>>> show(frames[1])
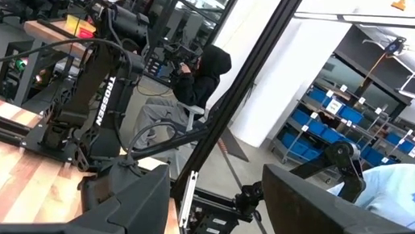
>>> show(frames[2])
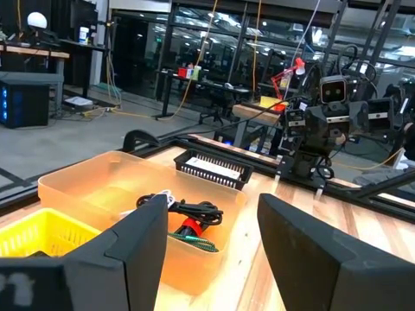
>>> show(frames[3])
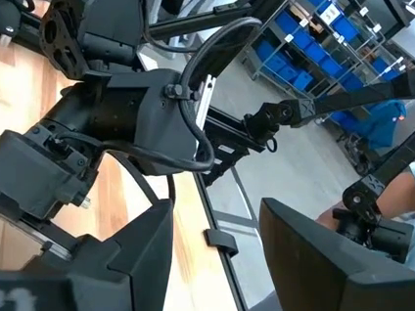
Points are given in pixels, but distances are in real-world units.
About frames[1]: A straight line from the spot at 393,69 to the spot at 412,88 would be 0.50 m long.
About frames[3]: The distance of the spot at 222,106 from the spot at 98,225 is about 3.00 m.
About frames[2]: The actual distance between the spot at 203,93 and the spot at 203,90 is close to 0.06 m.
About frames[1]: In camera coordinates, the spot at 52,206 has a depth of 0.51 m.
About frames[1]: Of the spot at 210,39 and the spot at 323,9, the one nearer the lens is the spot at 323,9.
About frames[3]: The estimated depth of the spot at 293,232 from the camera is 0.08 m.
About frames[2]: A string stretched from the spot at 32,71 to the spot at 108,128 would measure 1.07 m.
